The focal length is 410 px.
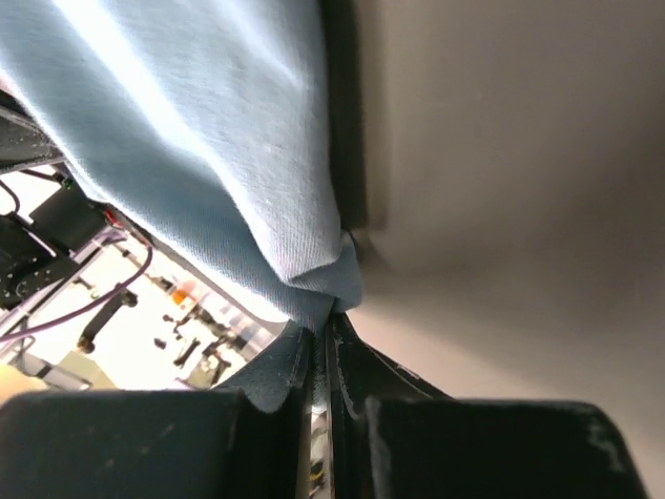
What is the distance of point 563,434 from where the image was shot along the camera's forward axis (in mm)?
31

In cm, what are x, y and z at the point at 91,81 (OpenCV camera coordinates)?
(-5.9, -4.1, 10.0)

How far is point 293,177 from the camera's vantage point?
86 mm

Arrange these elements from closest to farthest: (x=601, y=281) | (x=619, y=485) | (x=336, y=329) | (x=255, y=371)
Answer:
(x=619, y=485), (x=601, y=281), (x=255, y=371), (x=336, y=329)

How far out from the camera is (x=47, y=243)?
439mm

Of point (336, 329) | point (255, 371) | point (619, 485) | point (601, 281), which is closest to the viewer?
point (619, 485)

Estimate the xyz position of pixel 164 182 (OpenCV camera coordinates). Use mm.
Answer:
(-46, -18, 113)

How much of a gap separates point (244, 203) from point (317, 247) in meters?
0.021

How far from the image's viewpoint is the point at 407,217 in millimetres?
84

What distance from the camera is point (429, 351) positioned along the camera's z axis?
0.483 ft

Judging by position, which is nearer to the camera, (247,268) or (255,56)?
(255,56)

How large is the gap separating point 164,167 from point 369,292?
0.073 meters

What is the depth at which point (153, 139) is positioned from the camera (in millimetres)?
107

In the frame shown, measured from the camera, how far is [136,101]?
0.100m

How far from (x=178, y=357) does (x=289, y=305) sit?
2.958 meters

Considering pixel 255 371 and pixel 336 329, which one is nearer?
pixel 255 371

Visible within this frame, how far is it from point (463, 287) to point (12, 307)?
50.0 centimetres

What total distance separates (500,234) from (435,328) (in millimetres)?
62

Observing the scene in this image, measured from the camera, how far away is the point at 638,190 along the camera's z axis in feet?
0.151

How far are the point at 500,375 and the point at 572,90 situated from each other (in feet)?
0.322

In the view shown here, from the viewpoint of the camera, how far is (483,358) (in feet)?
0.388

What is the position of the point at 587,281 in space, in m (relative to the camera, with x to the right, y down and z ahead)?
(0.040, 0.005, 0.063)

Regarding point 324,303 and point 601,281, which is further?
point 324,303
